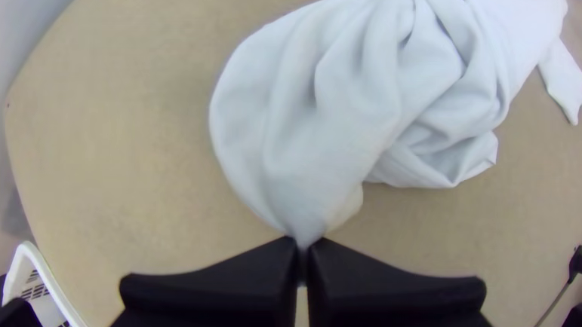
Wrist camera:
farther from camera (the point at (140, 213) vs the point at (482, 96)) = the point at (140, 213)
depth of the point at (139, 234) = 202 mm
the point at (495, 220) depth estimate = 197 mm
